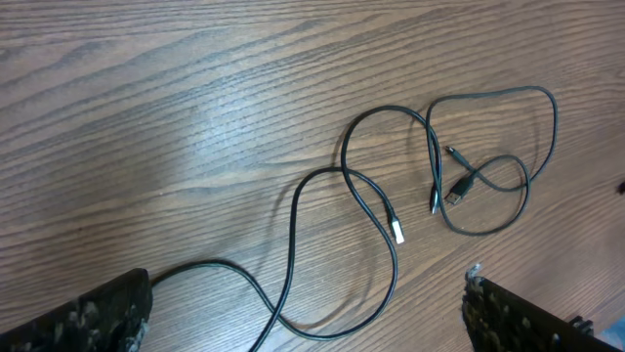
How far is the point at (x=130, y=143) from me, looking through this camera, in cm? Tell me briefly. -> It's about 25.2 centimeters away.
which of the point at (x=496, y=62) and the point at (x=193, y=196) does the camera see from farther away
Tell me briefly. -> The point at (x=496, y=62) is further away.
Is the point at (x=350, y=163) at less than 60 centimeters from the camera? -> Yes
What's the z-distance of the point at (x=194, y=331) from the camera, in cm? Tell me briefly. -> Looks like 28.3 centimeters.
please estimate depth for the point at (x=248, y=245)
I need it in cm. Tell me briefly. -> 29.5 centimeters from the camera.
